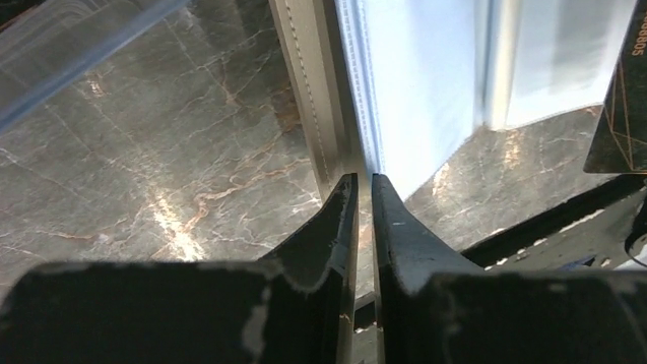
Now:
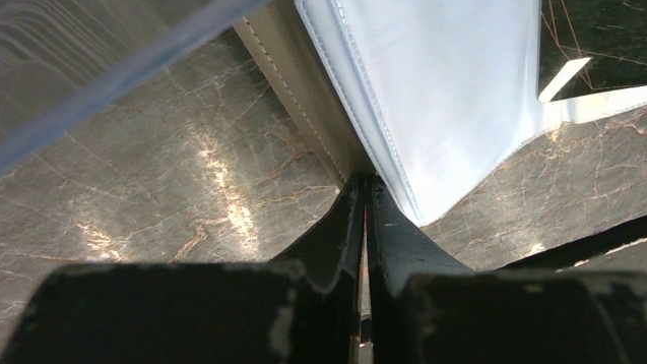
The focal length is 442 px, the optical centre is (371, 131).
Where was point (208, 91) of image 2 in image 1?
[216, 65]
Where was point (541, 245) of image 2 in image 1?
[502, 222]
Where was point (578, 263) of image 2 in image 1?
[537, 242]
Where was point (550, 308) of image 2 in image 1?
on the gripper
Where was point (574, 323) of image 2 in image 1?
on the gripper
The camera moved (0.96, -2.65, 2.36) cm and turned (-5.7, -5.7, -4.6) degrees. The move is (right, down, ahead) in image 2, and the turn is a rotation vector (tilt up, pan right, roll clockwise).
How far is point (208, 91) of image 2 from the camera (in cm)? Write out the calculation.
Same point in image 1: (216, 65)
Lens distortion: small
With the camera's turn undone = (216, 65) rotated by (5.7, 5.7, 4.6) degrees = (269, 11)
Disparity in y = 11 - 91 = -80 px
Pixels from centre = 11 - 131 = -120 px
Depth = (focal length * move down - pixels from centre * move ahead) / disparity = (442 * (-2.65) - (-120) * 2.36) / (-80) = (-1171.3 - (-283.2)) / (-80) = -888.1 / (-80) = 11.1 cm
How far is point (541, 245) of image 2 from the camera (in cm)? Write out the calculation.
Same point in image 1: (502, 222)
Lens distortion: small
With the camera's turn undone = (502, 222) rotated by (5.7, 5.7, 4.6) degrees = (543, 191)
Disparity in y = 191 - 245 = -54 px
Pixels from centre = 191 - 131 = 60 px
Depth = (focal length * move down - pixels from centre * move ahead) / disparity = (442 * (-2.65) - 60 * 2.36) / (-54) = (-1171.3 - 141.6) / (-54) = -1312.9 / (-54) = 24.3 cm
